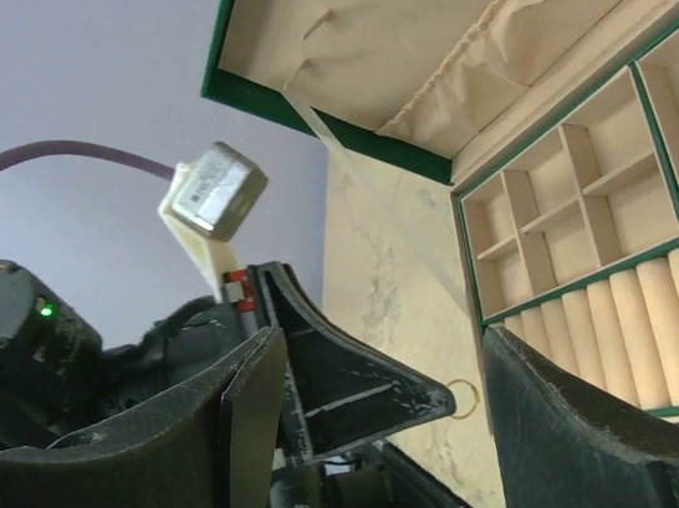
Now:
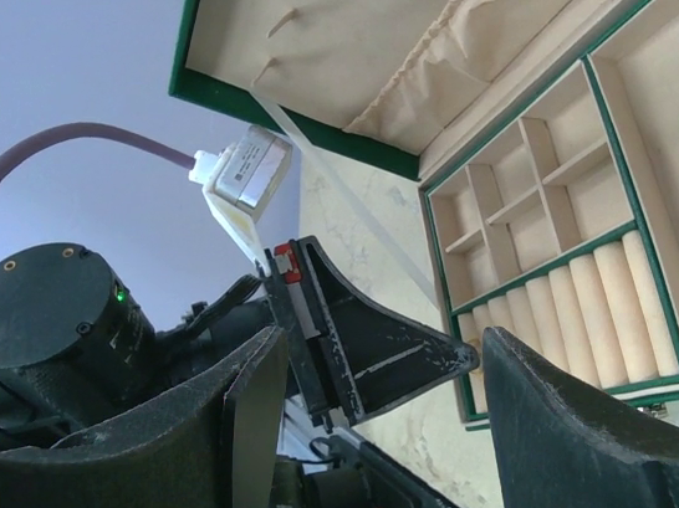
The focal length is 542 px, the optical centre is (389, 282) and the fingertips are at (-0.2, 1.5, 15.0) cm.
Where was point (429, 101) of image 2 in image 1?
[465, 105]
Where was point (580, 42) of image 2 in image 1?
[627, 48]
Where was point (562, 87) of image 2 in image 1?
[606, 94]
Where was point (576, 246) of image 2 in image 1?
[617, 261]
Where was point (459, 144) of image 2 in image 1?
[494, 150]
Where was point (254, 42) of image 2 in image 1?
[288, 44]
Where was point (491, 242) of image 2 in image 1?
[526, 252]
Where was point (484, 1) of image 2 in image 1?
[527, 4]
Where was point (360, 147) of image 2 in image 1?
[390, 149]
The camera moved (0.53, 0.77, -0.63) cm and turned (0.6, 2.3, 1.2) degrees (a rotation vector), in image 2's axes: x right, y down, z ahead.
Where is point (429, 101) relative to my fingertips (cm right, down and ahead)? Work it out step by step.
In image 1: (465, 105)
Lens distortion: small
With the camera's turn undone = (465, 105) rotated by (-0.6, -2.3, -1.2) degrees = (439, 111)
Parallax in x = 439 - 429 = 10 px
Pixels from centre = 439 - 389 = 50 px
Depth = (focal length * move right - pixels from centre * move ahead) / parallax = (542 * 0.53 - 50 * (-0.63)) / 10 = (287.26 - (-31.5)) / 10 = 318.76 / 10 = 31.9 cm
Right of the camera = (x - centre x) * depth / focal length = (429 - 389) * 31.9 / 542 = 2.4 cm
Down from the camera = (y - centre y) * depth / focal length = (101 - 282) * 31.9 / 542 = -10.7 cm
From the fingertips = (right, down, depth) - fingertips = (2.4, -10.7, 31.9) - (-0.2, 1.5, 15.0) = (2.6, -12.2, 16.9) cm
Would closing now pinch that exact spot? no
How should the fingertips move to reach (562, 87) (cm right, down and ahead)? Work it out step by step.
In image 1: (606, 94)
Lens distortion: small
With the camera's turn undone = (606, 94) rotated by (-0.6, -2.3, -1.2) degrees = (577, 99)
Parallax in x = 577 - 562 = 15 px
Pixels from centre = 577 - 389 = 188 px
Depth = (focal length * move right - pixels from centre * move ahead) / parallax = (542 * 0.53 - 188 * (-0.63)) / 15 = (287.26 - (-118.44)) / 15 = 405.7 / 15 = 27.0 cm
Right of the camera = (x - centre x) * depth / focal length = (562 - 389) * 27.0 / 542 = 8.6 cm
Down from the camera = (y - centre y) * depth / focal length = (87 - 282) * 27.0 / 542 = -9.7 cm
From the fingertips = (right, down, depth) - fingertips = (8.6, -9.7, 27.0) - (-0.2, 1.5, 15.0) = (8.8, -11.2, 12.0) cm
Would closing now pinch that exact spot? no
